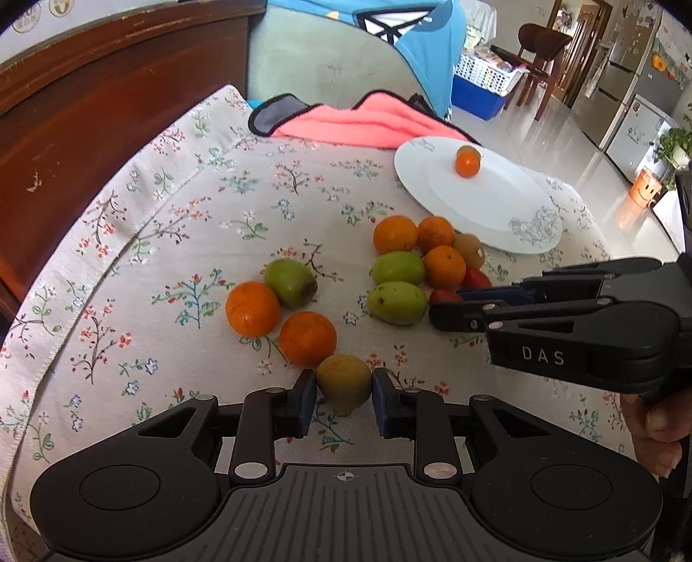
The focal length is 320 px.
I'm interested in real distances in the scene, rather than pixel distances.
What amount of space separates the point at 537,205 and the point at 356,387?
1.068 feet

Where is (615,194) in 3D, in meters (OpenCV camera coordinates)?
(1.733, -0.675, 1.464)

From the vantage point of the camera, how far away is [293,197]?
271mm

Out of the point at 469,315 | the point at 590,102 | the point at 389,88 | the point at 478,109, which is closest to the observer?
the point at 469,315

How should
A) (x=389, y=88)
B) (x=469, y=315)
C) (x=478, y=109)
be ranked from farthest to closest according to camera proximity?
1. (x=478, y=109)
2. (x=389, y=88)
3. (x=469, y=315)

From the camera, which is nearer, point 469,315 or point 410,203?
point 469,315

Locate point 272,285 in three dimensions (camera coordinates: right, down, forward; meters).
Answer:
(-0.045, -0.008, 0.193)

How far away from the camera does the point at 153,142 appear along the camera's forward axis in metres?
0.246

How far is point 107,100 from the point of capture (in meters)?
0.177

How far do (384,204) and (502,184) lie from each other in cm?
17.6

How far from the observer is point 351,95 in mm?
417

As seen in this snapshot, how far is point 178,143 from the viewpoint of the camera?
0.880ft

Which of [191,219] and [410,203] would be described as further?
[410,203]

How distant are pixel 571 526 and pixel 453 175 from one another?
0.359m

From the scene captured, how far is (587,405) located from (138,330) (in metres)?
0.333

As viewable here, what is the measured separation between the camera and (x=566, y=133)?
6.472 feet

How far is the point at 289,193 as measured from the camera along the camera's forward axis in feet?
0.895

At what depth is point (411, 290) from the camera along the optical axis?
19.8 centimetres

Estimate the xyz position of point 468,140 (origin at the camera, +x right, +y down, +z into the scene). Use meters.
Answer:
(0.165, -0.216, 0.380)

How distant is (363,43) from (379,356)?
423 millimetres

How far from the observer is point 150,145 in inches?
9.59

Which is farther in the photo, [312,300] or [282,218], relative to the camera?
[282,218]

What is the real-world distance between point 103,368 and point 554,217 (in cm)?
44.4
